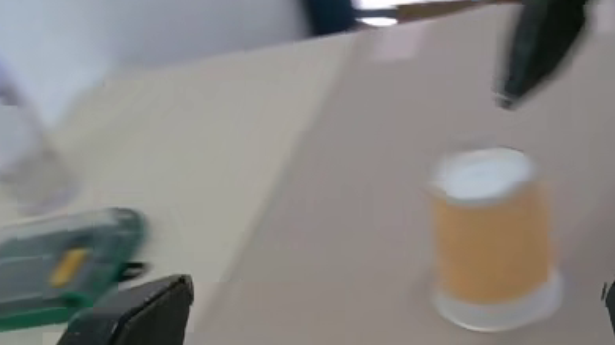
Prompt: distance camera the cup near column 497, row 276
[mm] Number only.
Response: 333

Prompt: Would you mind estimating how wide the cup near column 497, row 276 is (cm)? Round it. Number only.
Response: 6

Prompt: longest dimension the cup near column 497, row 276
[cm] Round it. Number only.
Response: 10

